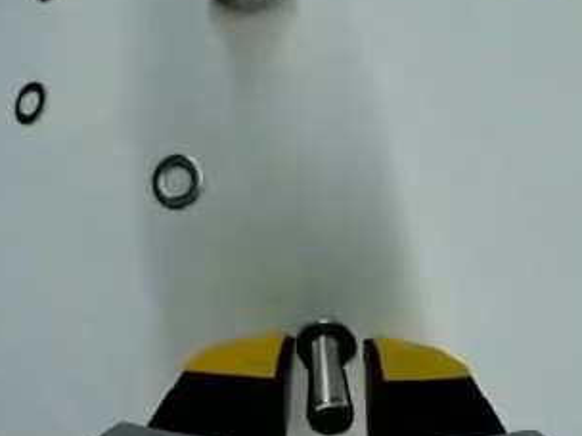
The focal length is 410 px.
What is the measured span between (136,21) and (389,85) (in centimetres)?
10.5

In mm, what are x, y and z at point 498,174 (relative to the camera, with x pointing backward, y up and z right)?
(-131, 14, 74)

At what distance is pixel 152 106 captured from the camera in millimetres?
141

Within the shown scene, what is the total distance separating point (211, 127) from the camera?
13.9 cm

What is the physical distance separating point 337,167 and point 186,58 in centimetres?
7.0

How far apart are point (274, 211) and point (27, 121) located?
4.55 inches

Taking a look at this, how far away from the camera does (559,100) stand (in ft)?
0.43

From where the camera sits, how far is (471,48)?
0.13 meters

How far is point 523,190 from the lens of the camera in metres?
0.13

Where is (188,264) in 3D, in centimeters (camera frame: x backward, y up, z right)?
(-13.8, -1.7, -3.6)

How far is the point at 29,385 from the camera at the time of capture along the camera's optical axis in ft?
0.47

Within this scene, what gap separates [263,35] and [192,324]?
0.11 meters

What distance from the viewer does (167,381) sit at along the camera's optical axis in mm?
137

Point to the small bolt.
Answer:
[324, 389]

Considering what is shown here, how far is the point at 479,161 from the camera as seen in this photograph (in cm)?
13.2
